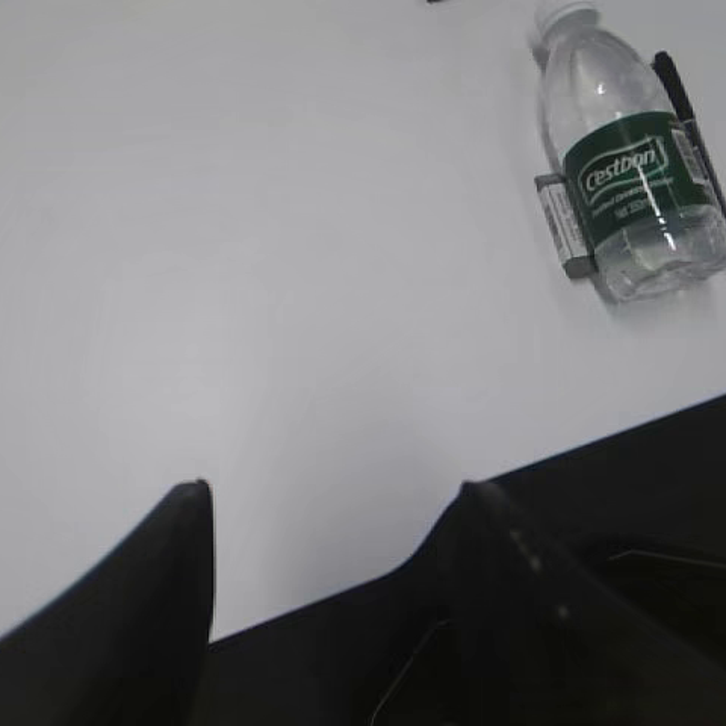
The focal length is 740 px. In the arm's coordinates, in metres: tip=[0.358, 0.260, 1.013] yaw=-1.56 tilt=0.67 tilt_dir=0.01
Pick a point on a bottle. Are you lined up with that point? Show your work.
Bottle: at (654, 223)
Where the gripper would land if lowered vertically: (322, 568)
Gap right in the image ≈ 0.153 m
Gap up in the image ≈ 0.155 m
Image right, in the arm's axes = (cos(yaw), sin(yaw)) = (cos(-1.56), sin(-1.56)) = (0.011, -1.000)
Image up, in the arm's axes = (-sin(yaw), cos(yaw)) = (1.000, 0.011)
Move = gap right · image right + gap up · image up = 0.153 · (0.011, -1.000) + 0.155 · (1.000, 0.011) = (0.157, -0.151) m
Goal = tip + move = (0.358, 0.260) + (0.157, -0.151) = (0.515, 0.109) m
Length of the move = √(0.157² + (-0.151)²) = 0.218 m
Lined up (within 0.02 m)? 0.218 ≥ 0.02, so no
